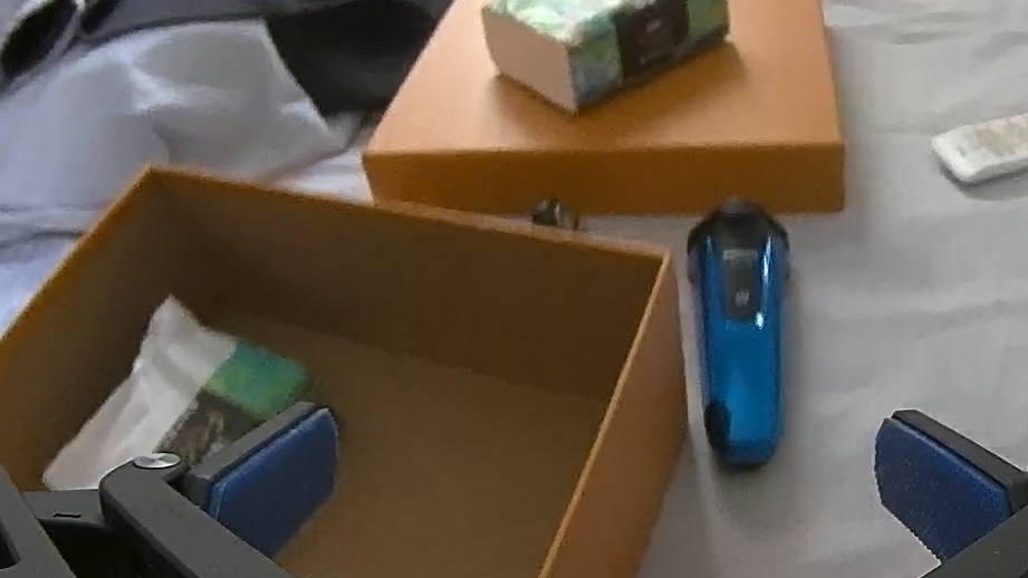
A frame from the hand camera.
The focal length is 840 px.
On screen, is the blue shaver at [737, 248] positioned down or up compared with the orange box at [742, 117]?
Down.
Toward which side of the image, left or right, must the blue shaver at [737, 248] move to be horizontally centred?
Left.
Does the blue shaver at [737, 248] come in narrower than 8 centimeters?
Yep.
